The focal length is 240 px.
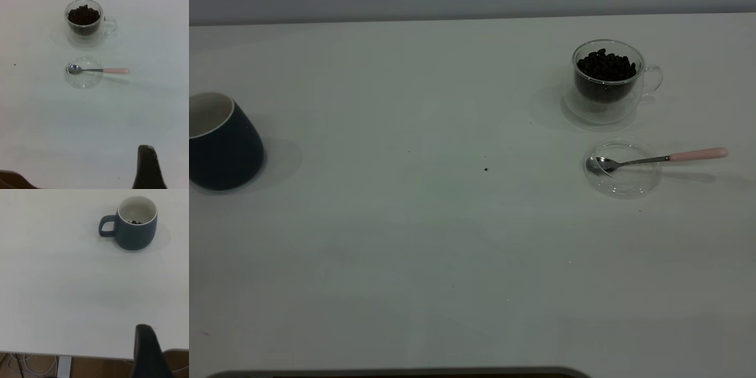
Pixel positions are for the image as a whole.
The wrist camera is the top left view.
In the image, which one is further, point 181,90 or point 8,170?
point 181,90

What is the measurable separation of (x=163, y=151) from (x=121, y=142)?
83 mm

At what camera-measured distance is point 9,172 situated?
17.91 inches

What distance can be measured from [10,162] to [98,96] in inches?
8.66

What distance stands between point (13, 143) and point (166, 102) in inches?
12.93

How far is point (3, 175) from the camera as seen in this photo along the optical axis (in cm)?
45.2

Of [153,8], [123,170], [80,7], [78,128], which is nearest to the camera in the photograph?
[123,170]

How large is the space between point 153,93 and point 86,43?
20.7 cm

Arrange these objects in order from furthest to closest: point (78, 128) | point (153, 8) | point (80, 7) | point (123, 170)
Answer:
point (153, 8), point (80, 7), point (78, 128), point (123, 170)

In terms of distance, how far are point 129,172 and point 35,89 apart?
0.885ft

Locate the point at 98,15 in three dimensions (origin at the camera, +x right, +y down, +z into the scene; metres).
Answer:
(0.010, -0.183, 0.557)

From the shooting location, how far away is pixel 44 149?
0.473 metres

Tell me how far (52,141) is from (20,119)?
86mm

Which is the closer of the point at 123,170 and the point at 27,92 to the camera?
the point at 123,170

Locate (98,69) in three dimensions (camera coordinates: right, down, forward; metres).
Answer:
(0.010, -0.060, 0.564)

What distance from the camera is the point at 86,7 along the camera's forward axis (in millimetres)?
562

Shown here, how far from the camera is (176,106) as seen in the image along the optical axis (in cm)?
51.0

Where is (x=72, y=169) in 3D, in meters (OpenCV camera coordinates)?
(-0.041, 0.141, 0.452)

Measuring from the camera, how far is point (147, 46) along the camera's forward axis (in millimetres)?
594

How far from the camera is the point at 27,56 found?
589 mm

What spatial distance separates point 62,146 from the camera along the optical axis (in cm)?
47.5

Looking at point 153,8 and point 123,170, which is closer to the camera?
point 123,170

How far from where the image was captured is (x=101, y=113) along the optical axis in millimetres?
507
